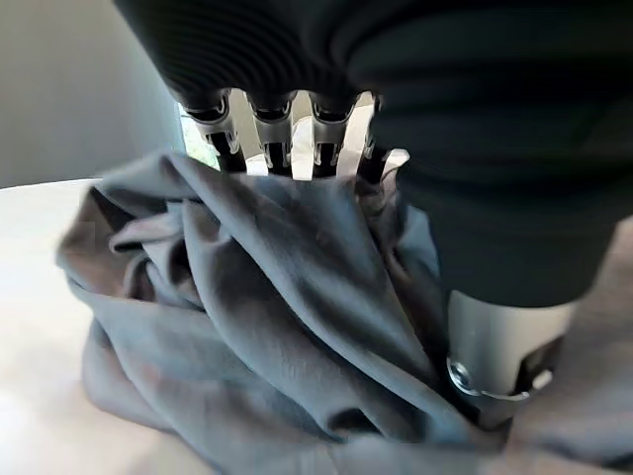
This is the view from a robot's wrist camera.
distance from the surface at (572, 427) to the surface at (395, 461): 0.056 meters
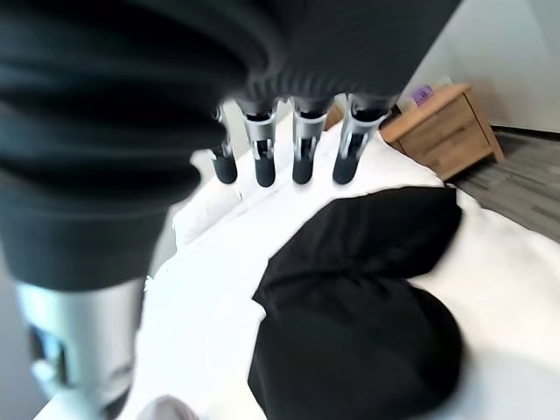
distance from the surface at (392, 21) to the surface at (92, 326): 0.129 meters
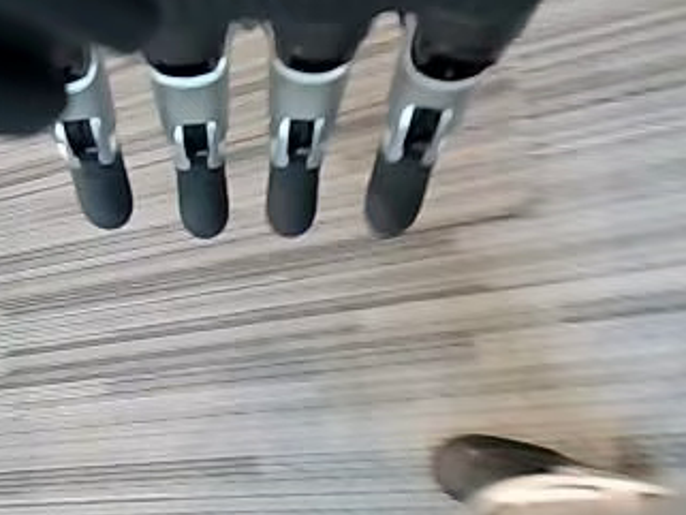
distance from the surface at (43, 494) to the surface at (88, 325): 0.192 meters
